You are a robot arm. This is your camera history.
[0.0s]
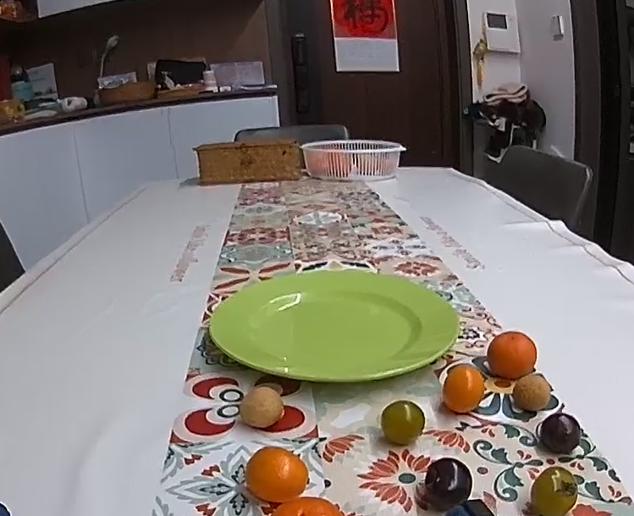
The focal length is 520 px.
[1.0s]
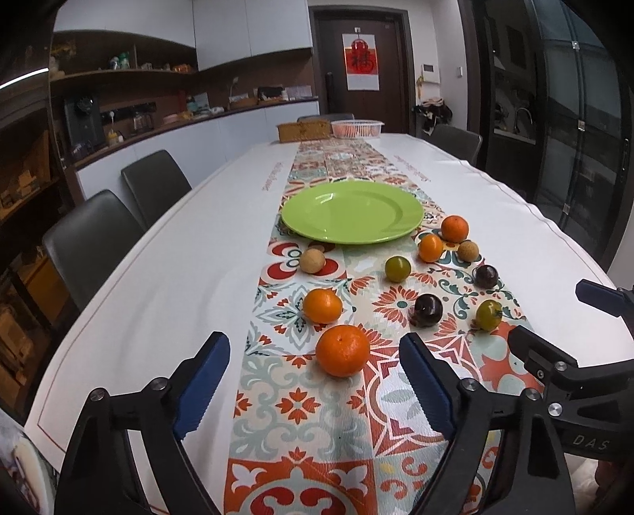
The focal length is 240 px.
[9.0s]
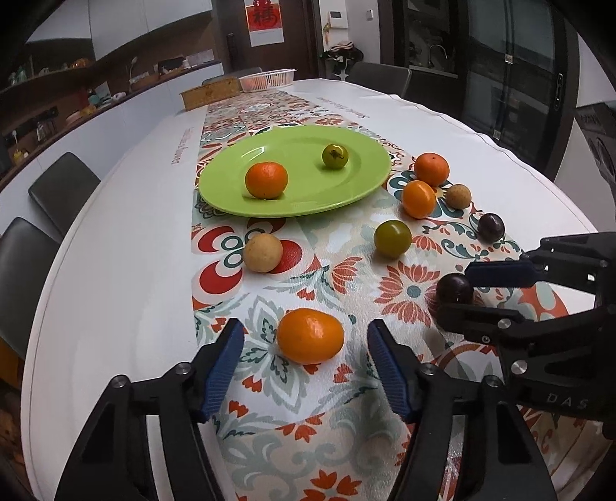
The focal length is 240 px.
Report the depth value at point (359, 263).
Approximately 0.6 feet.

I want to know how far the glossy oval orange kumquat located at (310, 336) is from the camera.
Approximately 0.4 feet.

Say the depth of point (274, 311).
Approximately 0.5 feet.

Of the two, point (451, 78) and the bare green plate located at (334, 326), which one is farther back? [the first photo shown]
Point (451, 78).

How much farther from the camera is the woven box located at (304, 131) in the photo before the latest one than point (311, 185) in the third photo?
2.7 feet.

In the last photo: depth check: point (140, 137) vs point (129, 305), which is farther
Point (140, 137).

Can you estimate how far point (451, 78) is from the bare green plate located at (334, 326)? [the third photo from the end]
Approximately 8.1 feet.

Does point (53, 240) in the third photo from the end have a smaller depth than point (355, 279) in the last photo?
No.

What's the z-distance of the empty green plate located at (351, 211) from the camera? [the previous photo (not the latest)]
Approximately 1.3 feet.

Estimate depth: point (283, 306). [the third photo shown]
Approximately 0.5 feet.

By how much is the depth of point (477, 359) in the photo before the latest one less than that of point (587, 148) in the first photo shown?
6.0 feet.

